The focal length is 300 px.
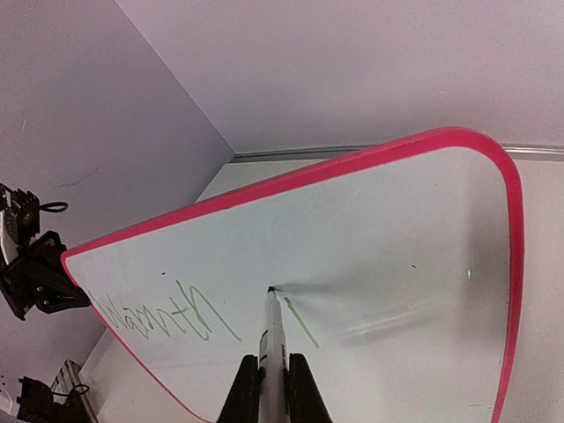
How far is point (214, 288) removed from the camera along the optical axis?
0.561ft

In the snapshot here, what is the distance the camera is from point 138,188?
0.71 metres

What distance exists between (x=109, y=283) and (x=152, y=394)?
13.07 inches

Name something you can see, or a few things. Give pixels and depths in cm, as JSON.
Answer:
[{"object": "marker", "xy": [275, 322], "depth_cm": 11.8}]

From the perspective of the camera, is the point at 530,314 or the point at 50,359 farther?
the point at 50,359

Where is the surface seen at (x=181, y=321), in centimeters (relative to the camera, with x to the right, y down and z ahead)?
(-7.0, 8.0, 20.7)

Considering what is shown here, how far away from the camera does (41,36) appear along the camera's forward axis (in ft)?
1.55

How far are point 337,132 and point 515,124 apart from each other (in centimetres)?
35.5

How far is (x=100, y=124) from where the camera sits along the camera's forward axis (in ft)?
2.04

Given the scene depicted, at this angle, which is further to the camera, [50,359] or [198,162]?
[198,162]

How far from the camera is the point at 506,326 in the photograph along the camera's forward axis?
0.371 feet

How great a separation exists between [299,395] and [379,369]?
117mm

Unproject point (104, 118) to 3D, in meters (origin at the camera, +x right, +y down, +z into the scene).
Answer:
(-0.411, -0.226, 0.626)

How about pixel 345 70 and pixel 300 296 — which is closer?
pixel 300 296

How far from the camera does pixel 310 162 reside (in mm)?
654

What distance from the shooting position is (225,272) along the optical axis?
160mm

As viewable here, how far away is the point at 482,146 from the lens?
8.5 centimetres

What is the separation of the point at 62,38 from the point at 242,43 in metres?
0.45
